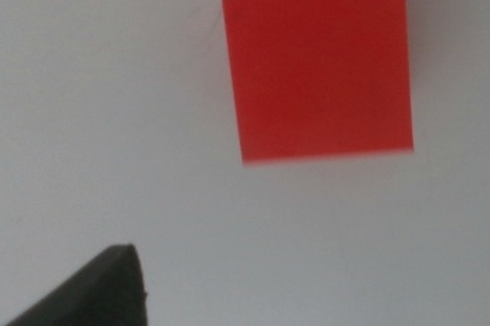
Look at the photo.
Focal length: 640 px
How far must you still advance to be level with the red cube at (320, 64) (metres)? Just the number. 0.067
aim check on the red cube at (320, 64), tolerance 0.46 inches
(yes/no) no
